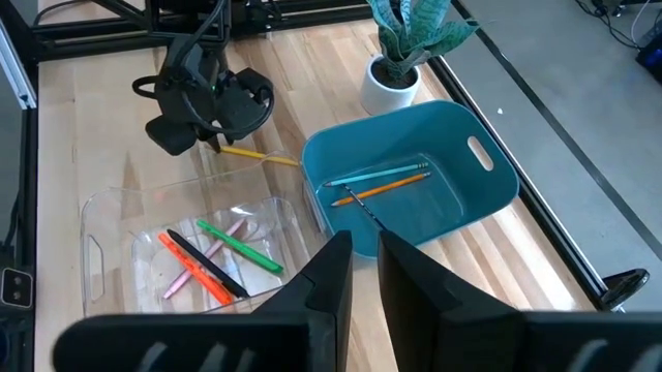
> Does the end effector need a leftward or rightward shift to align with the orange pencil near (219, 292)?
Left
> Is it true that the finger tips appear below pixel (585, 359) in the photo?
No
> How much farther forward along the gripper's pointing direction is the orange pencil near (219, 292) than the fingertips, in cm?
27.1 cm
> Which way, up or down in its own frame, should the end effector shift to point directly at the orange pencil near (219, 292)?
Down
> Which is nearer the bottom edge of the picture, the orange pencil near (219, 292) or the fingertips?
The orange pencil near (219, 292)
